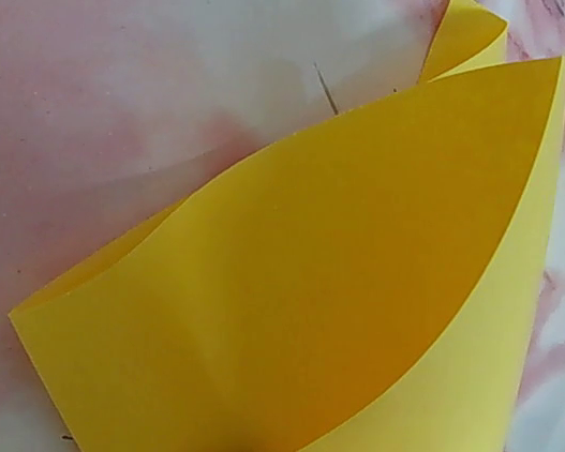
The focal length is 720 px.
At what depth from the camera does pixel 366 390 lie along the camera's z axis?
8.6 centimetres

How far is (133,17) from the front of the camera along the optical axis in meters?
0.076

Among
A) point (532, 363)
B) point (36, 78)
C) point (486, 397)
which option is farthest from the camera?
point (532, 363)

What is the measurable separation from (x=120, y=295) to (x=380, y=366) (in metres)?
0.032

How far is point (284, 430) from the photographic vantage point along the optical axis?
0.086 m

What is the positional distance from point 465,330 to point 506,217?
1.5 cm

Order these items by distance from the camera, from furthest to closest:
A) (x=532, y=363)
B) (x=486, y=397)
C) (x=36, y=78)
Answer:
(x=532, y=363) → (x=486, y=397) → (x=36, y=78)

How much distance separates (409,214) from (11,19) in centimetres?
5.0

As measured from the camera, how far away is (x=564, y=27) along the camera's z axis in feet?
0.429

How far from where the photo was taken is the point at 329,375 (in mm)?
85

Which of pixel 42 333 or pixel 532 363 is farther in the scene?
pixel 532 363

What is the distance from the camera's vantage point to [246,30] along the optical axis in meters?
0.086

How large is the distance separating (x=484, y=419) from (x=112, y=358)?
0.052 meters

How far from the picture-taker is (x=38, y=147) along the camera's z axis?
0.238 feet

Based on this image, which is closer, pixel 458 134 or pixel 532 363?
pixel 458 134

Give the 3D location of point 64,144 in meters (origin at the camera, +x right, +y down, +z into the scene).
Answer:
(-0.023, -0.008, 0.074)

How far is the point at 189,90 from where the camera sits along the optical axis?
0.271 ft

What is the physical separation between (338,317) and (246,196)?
0.018 meters

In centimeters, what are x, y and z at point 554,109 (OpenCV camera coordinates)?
(3.6, -1.4, 8.9)

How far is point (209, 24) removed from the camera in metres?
0.083

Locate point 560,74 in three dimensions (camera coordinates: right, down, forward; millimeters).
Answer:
(37, -19, 90)

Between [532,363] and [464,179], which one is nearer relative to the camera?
[464,179]
